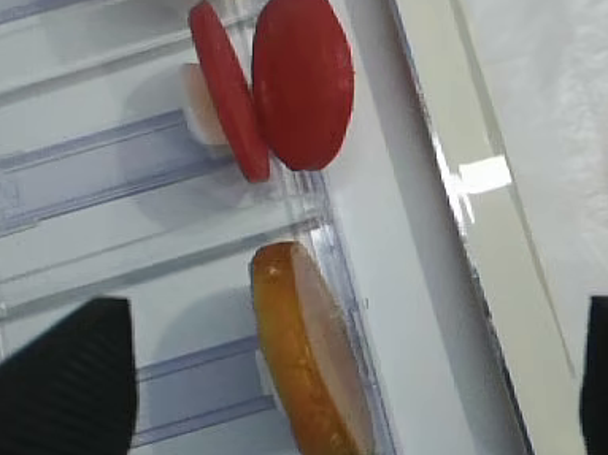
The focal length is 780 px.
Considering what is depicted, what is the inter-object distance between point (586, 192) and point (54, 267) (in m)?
0.263

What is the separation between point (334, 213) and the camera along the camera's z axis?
0.381 metres

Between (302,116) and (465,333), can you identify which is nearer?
(302,116)

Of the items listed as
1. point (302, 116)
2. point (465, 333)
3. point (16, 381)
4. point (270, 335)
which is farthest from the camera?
point (465, 333)

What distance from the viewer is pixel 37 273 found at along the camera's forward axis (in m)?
0.401

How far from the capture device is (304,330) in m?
0.280

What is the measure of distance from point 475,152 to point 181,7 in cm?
17.0

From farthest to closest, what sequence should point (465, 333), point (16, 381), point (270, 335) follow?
point (465, 333) → point (270, 335) → point (16, 381)

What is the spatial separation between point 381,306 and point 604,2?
7.28 inches

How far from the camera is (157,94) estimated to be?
40.1cm

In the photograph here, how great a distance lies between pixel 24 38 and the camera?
0.415 meters

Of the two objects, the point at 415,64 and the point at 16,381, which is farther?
the point at 415,64

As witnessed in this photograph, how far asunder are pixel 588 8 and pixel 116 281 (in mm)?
269

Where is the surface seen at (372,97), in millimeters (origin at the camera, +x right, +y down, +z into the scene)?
(34, -65, 384)

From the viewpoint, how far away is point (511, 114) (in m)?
0.370

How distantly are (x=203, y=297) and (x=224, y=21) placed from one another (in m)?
0.141

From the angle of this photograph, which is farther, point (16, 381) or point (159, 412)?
point (159, 412)

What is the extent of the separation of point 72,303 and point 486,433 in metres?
0.209

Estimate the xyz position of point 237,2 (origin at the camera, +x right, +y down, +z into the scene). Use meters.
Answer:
(-0.034, -0.116, 0.398)

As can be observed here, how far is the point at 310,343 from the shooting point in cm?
27.9

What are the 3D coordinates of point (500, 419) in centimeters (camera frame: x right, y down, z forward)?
(9.1, 8.8, 36.1)

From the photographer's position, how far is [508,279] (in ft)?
1.191

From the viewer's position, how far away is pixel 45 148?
407mm
